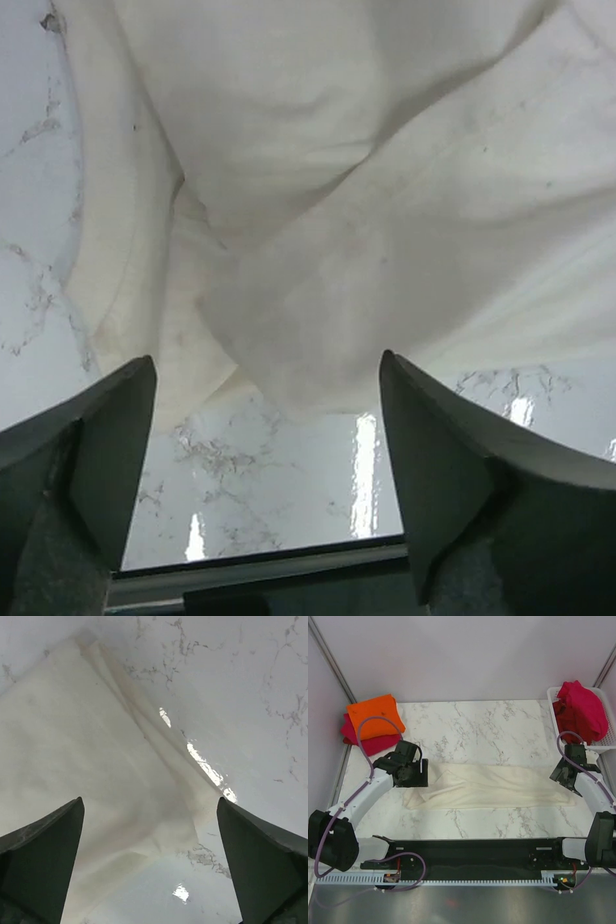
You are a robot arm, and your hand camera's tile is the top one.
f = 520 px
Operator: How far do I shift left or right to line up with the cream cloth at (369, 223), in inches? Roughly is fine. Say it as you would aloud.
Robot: Right: two inches.
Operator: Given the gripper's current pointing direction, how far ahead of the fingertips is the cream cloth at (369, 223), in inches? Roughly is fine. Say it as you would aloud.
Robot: Four inches.
